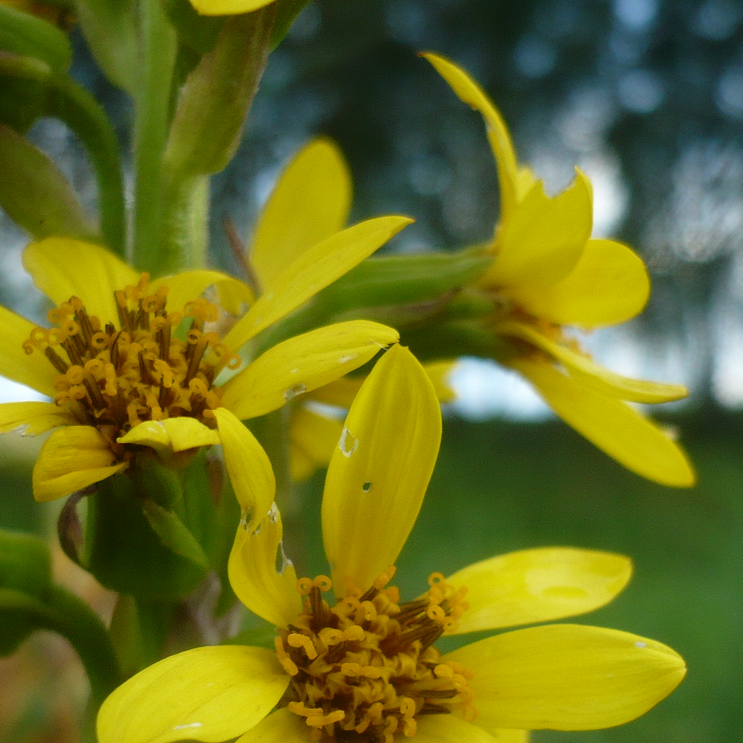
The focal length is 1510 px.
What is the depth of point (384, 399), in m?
0.085
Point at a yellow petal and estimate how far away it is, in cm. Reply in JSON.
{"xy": [381, 469], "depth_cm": 8.7}
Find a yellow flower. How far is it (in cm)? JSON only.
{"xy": [391, 676], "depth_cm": 9.0}
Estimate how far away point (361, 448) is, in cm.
8.6
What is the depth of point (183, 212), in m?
0.099
